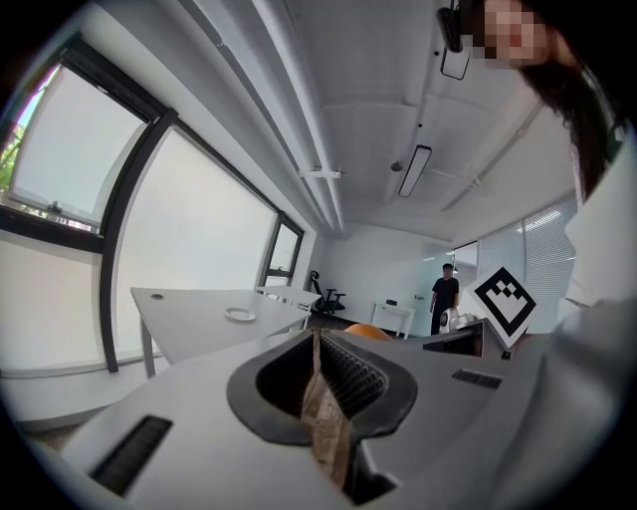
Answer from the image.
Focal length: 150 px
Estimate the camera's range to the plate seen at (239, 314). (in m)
0.66 metres
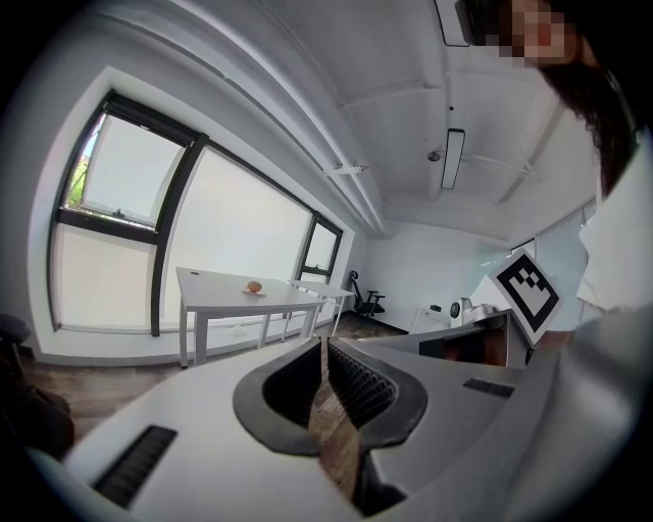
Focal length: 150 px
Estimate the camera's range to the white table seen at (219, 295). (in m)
0.61 metres
